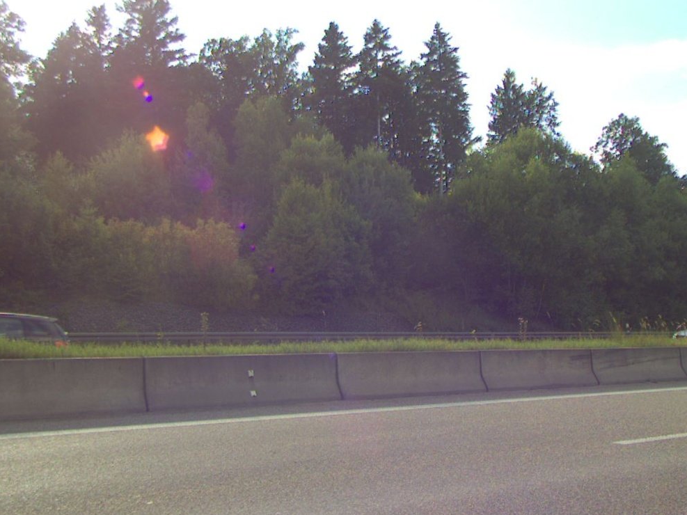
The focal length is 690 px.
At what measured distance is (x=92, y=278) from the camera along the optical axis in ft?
110

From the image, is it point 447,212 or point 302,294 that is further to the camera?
point 447,212

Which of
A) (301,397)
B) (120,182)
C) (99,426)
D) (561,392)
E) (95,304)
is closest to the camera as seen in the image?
(99,426)

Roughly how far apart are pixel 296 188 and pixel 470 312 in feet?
43.9

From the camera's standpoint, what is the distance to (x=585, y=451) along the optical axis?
7.50 metres

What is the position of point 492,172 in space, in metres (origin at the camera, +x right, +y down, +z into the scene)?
(10.01, -5.46, 47.56)

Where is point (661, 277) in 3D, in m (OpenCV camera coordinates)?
(24.27, 1.54, 54.05)

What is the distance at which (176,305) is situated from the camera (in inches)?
1392

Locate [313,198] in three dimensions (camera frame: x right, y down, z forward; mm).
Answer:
(-1871, -3427, 42324)

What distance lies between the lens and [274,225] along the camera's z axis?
41279 millimetres

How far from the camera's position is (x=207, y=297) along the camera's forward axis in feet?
119

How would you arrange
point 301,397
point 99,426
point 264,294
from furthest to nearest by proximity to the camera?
point 264,294
point 301,397
point 99,426

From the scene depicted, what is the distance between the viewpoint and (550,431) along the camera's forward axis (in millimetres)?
8638

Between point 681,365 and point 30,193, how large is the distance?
90.3 ft

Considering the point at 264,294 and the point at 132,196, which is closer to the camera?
the point at 264,294

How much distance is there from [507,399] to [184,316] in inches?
999

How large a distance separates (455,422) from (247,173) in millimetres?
49369

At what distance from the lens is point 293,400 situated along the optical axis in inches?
433

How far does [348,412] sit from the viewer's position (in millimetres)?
9957

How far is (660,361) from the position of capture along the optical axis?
57.5ft

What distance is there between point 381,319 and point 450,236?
7330mm

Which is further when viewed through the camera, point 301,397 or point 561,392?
point 561,392

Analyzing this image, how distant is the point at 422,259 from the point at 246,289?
1415 centimetres
